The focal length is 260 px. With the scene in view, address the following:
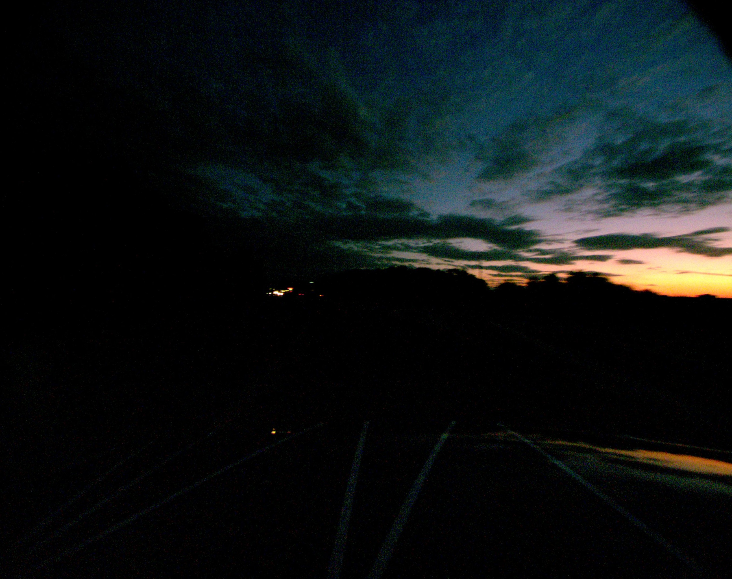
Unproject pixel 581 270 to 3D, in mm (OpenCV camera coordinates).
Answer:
(49335, -5067, 59128)

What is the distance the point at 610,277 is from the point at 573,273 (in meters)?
12.4

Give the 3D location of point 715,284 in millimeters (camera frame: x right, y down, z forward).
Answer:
(96365, -2047, 71091)

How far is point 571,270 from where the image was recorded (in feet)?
200

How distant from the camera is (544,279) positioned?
62012 millimetres

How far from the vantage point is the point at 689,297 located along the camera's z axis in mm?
73275

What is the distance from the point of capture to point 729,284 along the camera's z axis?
6895cm

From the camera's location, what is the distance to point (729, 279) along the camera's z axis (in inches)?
2723

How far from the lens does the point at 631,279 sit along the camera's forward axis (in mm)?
64797

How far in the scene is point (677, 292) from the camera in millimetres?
75143

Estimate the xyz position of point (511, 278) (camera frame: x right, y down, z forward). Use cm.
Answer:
(3917, -371, 6982)

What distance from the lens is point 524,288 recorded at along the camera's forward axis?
213 feet

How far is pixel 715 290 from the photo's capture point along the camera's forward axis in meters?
70.6

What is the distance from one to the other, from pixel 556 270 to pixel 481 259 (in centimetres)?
2496
